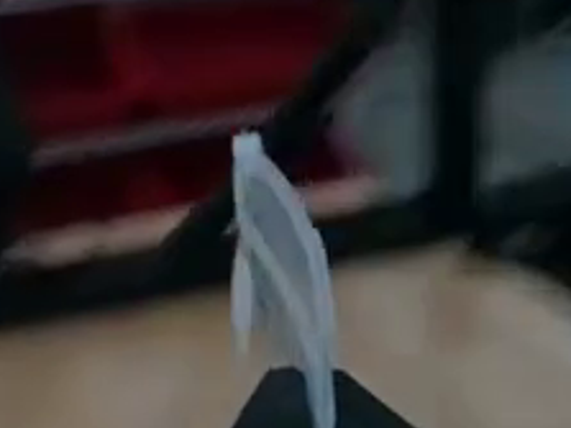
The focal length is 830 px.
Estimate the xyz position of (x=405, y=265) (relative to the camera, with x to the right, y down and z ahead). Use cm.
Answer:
(8.9, 3.9, 62.3)

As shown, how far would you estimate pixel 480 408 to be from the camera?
1.424 ft

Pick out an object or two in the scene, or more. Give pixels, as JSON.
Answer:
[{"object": "clear plastic bag", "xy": [277, 272]}]

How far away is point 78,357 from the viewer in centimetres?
51.5

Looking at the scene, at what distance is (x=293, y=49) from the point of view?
6.511 feet

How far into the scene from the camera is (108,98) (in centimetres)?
180.8

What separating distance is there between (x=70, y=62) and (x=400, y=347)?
1.532 m

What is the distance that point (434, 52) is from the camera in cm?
60.4

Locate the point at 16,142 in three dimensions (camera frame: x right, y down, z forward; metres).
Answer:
(-0.168, -0.045, 0.512)

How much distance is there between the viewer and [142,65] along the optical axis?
1.897 metres

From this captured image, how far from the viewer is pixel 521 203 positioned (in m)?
0.672

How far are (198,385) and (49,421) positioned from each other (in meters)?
0.085

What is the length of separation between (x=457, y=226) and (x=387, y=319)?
13.9cm

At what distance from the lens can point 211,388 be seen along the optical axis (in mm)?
470

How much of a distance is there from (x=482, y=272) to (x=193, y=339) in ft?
0.705
